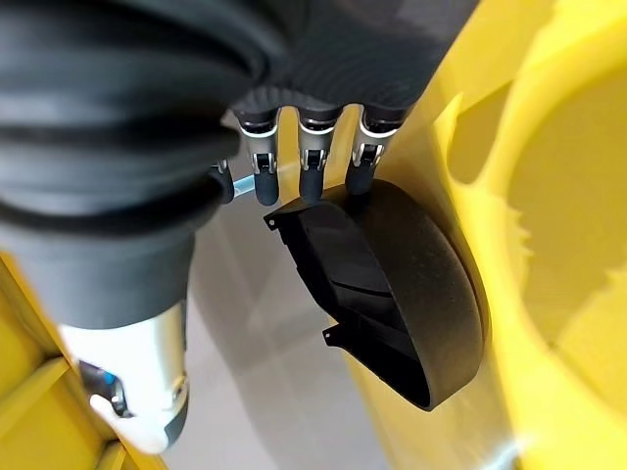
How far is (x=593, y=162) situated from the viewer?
0.105 meters

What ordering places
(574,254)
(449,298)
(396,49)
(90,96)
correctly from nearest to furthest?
1. (90,96)
2. (396,49)
3. (574,254)
4. (449,298)

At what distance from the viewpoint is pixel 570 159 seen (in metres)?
0.111

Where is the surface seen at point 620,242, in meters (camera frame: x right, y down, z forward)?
(0.113, -0.003, 0.107)

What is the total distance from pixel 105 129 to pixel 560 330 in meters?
0.190

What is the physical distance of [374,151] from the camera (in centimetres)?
14.9

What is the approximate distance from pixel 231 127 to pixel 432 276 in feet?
0.515

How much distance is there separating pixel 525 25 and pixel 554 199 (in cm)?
6.4

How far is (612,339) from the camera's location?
124 millimetres

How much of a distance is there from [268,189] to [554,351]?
0.577ft

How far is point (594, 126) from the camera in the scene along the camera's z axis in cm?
10.0

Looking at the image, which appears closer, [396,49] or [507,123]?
[396,49]

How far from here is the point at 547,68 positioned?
104 millimetres

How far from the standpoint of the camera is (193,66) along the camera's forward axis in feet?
0.149

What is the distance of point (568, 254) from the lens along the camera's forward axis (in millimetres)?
127

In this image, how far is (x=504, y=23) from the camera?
109mm

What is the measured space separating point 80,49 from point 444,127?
0.164 meters

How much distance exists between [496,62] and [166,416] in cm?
16.8

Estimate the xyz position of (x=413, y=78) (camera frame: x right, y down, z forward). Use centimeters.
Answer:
(2.8, -4.2, 7.6)

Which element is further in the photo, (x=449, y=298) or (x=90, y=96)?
(x=449, y=298)

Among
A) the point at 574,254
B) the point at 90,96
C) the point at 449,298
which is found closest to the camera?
the point at 90,96

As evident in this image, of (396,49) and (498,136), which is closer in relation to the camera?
(396,49)

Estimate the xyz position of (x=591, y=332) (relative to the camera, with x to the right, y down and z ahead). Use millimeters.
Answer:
(125, 35, 132)
